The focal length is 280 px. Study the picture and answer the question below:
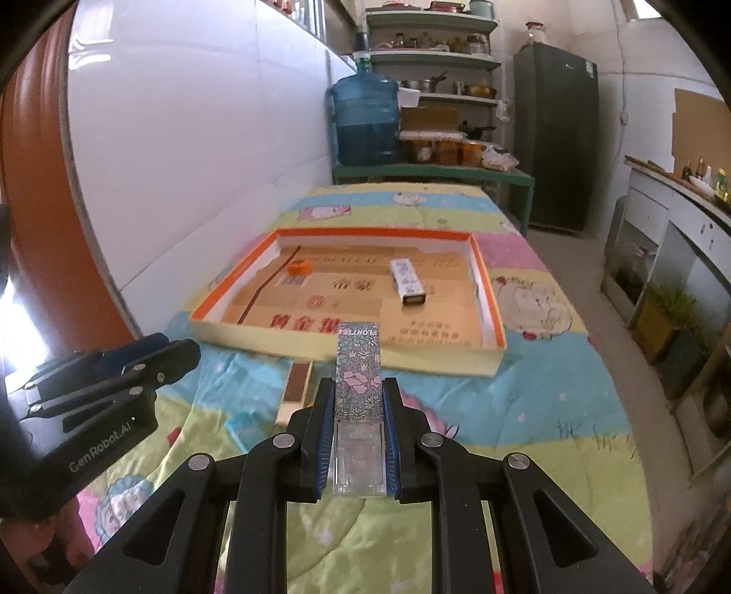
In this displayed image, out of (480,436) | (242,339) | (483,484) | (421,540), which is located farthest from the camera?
(242,339)

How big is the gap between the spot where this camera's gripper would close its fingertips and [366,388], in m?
0.02

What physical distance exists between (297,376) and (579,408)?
23.9 centimetres

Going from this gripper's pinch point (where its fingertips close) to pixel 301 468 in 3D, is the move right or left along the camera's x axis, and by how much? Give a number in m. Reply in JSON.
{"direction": "left", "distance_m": 0.018}

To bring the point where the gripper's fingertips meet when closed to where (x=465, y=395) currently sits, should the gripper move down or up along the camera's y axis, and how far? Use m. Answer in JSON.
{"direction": "down", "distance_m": 0.028}

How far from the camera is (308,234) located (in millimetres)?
419

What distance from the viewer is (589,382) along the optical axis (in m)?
0.19

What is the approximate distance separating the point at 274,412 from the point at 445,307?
0.20 meters

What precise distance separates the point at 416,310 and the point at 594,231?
2313 mm

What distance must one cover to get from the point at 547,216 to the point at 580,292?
2.840ft

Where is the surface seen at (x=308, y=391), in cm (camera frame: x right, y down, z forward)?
(-4.0, 6.0, 20.9)

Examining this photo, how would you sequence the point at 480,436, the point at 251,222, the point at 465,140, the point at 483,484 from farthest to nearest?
the point at 465,140, the point at 251,222, the point at 480,436, the point at 483,484

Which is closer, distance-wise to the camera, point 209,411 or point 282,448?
point 282,448

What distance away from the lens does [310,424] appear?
3.44 inches

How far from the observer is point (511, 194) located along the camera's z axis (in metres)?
1.93

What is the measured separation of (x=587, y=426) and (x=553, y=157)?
2.09m

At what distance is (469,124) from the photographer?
69.12 inches

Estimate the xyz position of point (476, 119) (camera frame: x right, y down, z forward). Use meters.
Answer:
(0.923, -1.535, 1.724)

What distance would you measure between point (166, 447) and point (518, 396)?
0.29 metres

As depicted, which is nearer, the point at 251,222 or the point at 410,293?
the point at 410,293

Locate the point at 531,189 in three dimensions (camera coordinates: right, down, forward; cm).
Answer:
(67.7, -48.8, 89.0)

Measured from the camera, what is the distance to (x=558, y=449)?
15.3cm

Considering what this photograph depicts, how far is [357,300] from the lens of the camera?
0.30 m

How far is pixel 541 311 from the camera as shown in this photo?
27.5cm

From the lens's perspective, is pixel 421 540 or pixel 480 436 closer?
pixel 421 540

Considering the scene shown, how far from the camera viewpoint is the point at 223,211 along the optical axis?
0.41 m

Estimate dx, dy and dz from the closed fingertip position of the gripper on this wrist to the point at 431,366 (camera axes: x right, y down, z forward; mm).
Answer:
(56, 7, 91)
